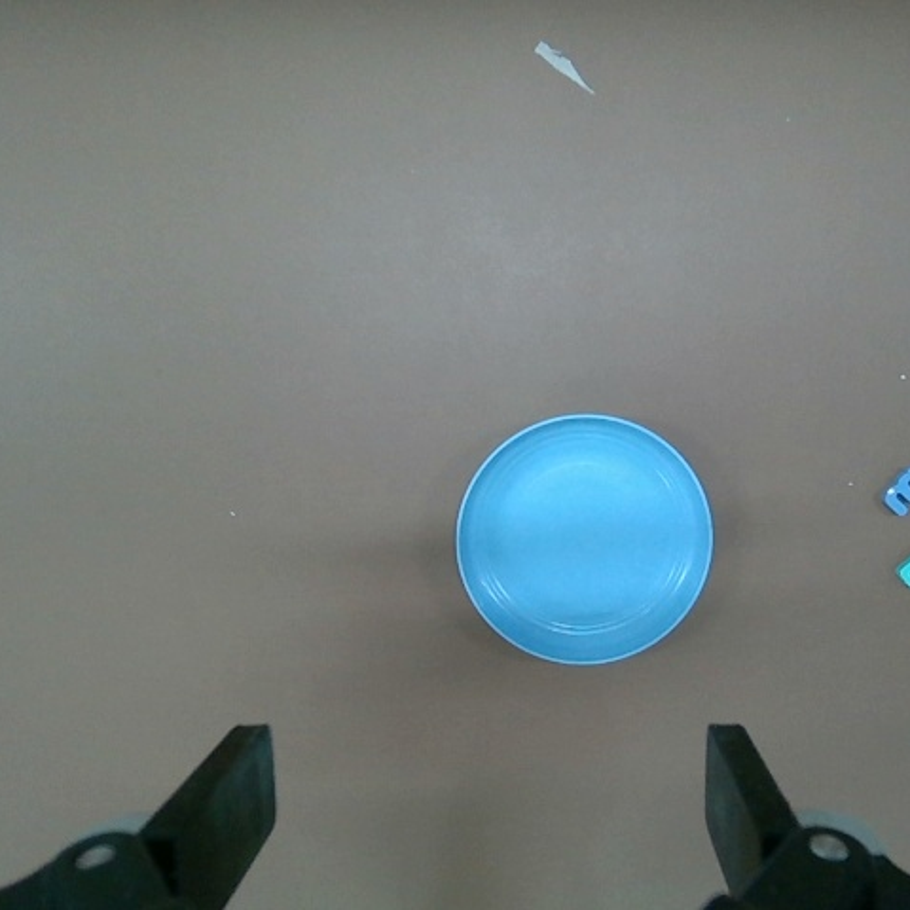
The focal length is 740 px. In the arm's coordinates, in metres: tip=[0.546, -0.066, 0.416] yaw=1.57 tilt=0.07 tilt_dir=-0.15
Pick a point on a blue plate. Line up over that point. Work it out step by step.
Blue plate: pixel (584, 529)
Where the gripper would land: (530, 460)
Offset right in the image ≈ 0.041 m
Offset up in the image ≈ -0.056 m
Image right, in the arm's axes = (cos(yaw), sin(yaw)) = (cos(1.57), sin(1.57)) = (0.001, 1.000)
Image up, in the arm's axes = (-sin(yaw), cos(yaw)) = (-1.000, 0.001)
Move = offset right × image right + offset up × image up = 0.041 × (0.001, 1.000) + (-0.056) × (-1.000, 0.001) = (0.056, 0.041) m
New position = tip + move = (0.546, -0.066) + (0.056, 0.041) = (0.602, -0.025) m
Distance to move = √(0.056² + 0.041²) = 0.069 m
Lined up before moving (within 0.02 m)? 0.069 ≥ 0.02, so no
